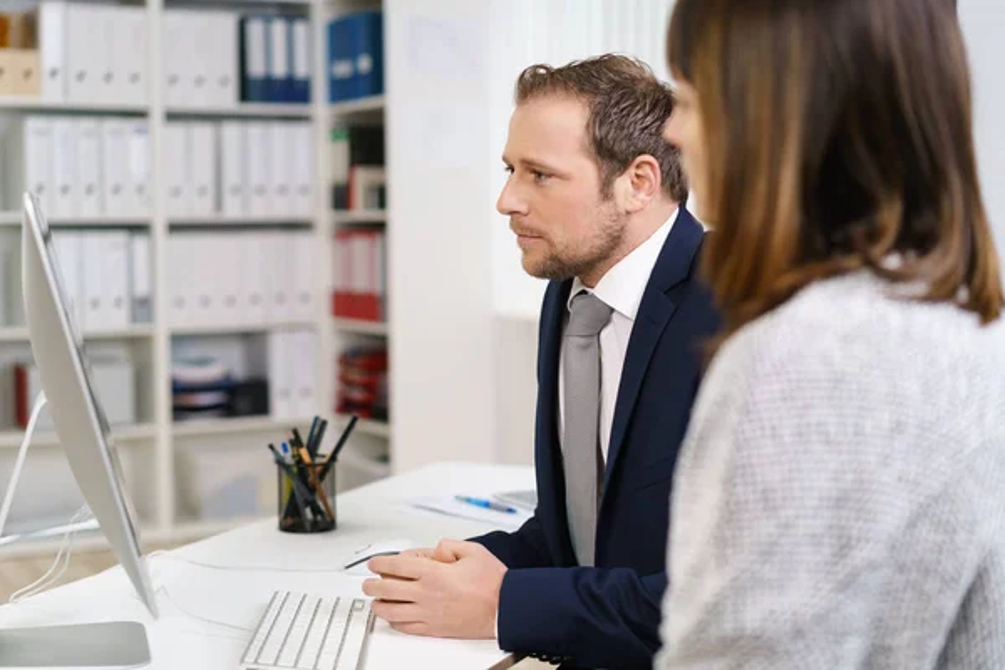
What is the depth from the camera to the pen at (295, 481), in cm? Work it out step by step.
Edges: (273, 443), (310, 521)
True span across the line of sight: about 13.1 cm
Apparent span = sqrt((310 - 273)^2 + (521 - 443)^2) = 86 px
Focal length: about 1250 px
Depth = focal length * true span / apparent span = 1250 * 13.1 / 86 = 190.4 cm
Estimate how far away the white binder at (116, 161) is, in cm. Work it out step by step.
Edges: (114, 119), (116, 215)
True span across the line of sight: about 30.4 cm
Apparent span = sqrt((116 - 114)^2 + (215 - 119)^2) = 96 px
Depth = focal length * true span / apparent span = 1250 * 30.4 / 96 = 395.8 cm
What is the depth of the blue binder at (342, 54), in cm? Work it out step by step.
Edges: (340, 17), (341, 101)
True span across the line of sight: about 27.5 cm
Apparent span = sqrt((341 - 340)^2 + (101 - 17)^2) = 84 px
Depth = focal length * true span / apparent span = 1250 * 27.5 / 84 = 409.2 cm
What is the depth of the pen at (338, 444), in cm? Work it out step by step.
Edges: (357, 416), (319, 481)
True span across the line of sight: about 11.6 cm
Apparent span = sqrt((357 - 319)^2 + (481 - 416)^2) = 75 px
Depth = focal length * true span / apparent span = 1250 * 11.6 / 75 = 193.3 cm
